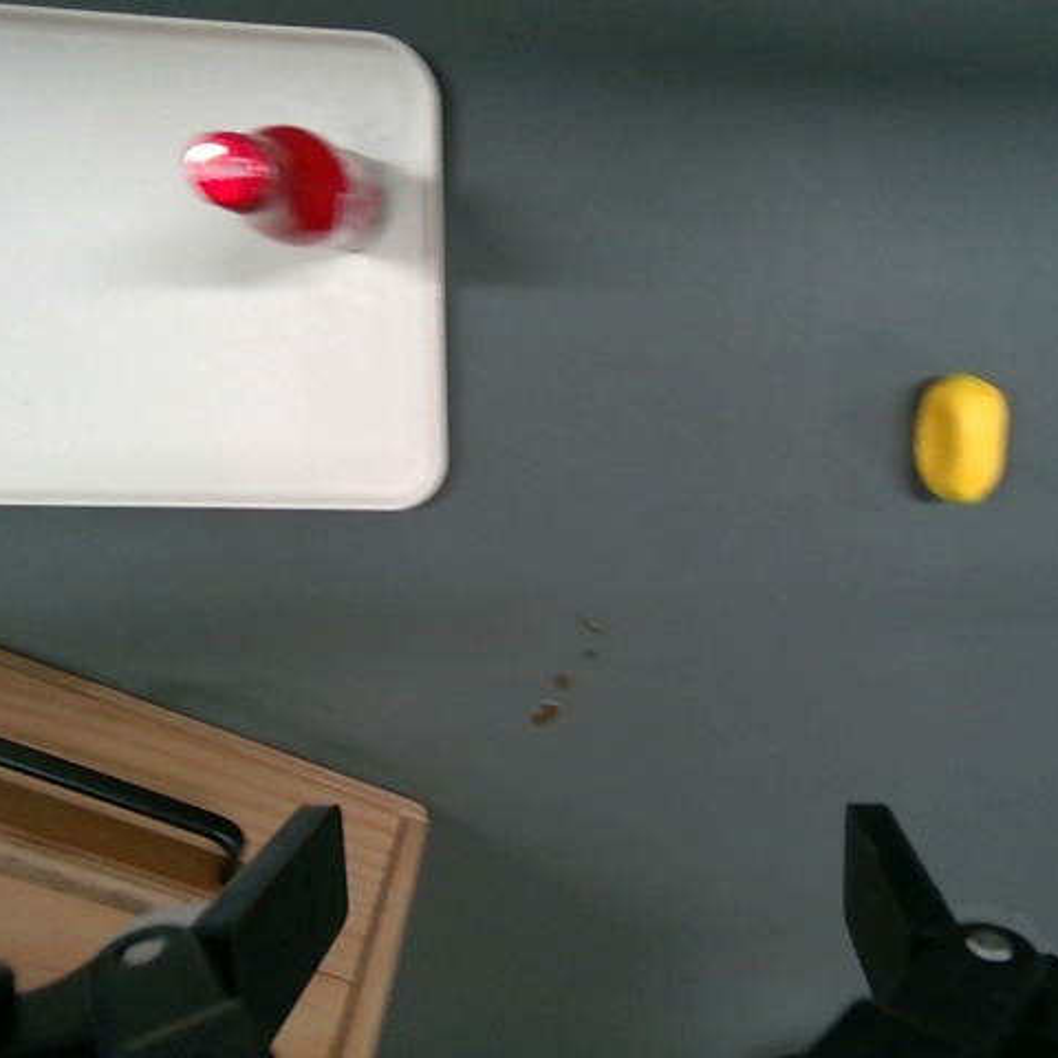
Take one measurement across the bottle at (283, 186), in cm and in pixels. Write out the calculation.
Actual span: about 4.7 cm
Endpoints: (262, 230), (310, 133)
Span in the image = sqrt((310 - 262)^2 + (230 - 133)^2) = 108 px
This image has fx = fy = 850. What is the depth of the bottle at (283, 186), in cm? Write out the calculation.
Distance = focal length * actual span / span in the image = 850 * 4.7 / 108 = 37.0 cm
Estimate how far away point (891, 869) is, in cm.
11.4
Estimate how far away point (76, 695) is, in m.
0.536
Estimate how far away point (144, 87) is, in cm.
45.9
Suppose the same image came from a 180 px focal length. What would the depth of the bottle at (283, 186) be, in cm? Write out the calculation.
Distance = focal length * actual span / span in the image = 180 * 4.7 / 108 = 7.8 cm
